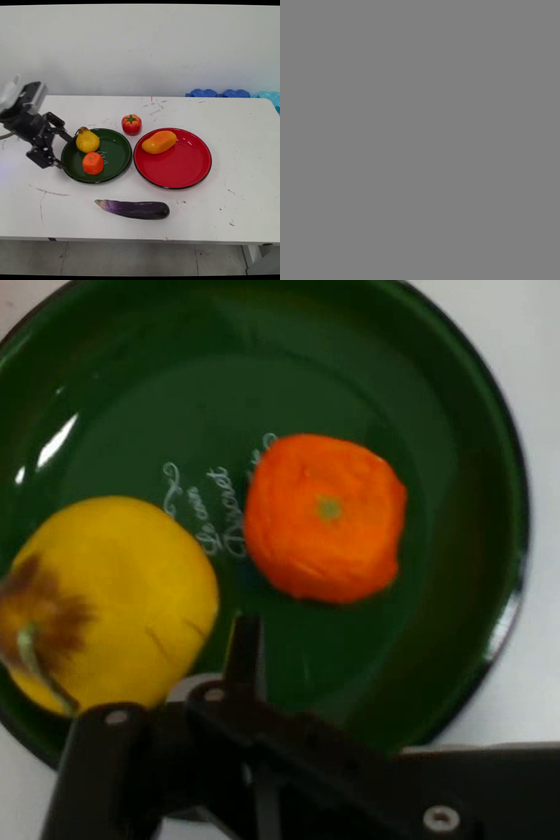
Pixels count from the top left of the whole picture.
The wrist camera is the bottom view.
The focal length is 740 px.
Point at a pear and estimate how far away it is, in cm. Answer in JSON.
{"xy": [109, 602], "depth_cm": 23.3}
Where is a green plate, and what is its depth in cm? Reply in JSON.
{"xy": [280, 362], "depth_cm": 30.9}
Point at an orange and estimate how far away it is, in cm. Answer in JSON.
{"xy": [326, 516], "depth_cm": 25.0}
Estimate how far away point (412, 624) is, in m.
0.284
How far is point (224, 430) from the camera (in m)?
0.305
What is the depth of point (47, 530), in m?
0.250
